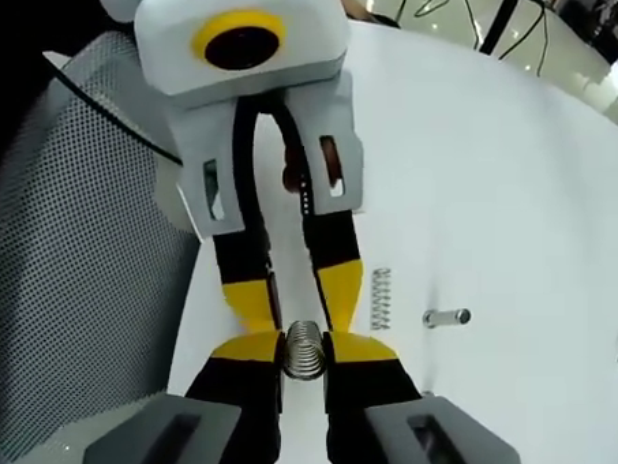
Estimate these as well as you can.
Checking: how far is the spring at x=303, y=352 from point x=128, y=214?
184 mm
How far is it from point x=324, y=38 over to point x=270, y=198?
198 mm
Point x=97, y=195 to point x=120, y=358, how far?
146 mm
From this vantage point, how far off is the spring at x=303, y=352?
106 mm
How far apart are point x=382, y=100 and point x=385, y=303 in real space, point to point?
229 mm
